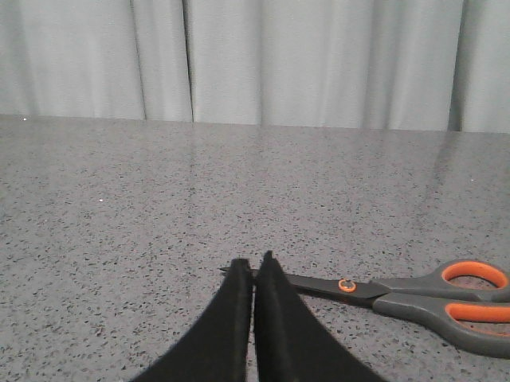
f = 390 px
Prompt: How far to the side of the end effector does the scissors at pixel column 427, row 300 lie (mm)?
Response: Measured sideways from the fingers, the position of the scissors at pixel column 427, row 300 is 103 mm to the right.

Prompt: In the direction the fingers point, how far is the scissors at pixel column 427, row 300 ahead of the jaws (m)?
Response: Measured along the approach axis, the fingertips are short of the scissors at pixel column 427, row 300 by 0.094 m.

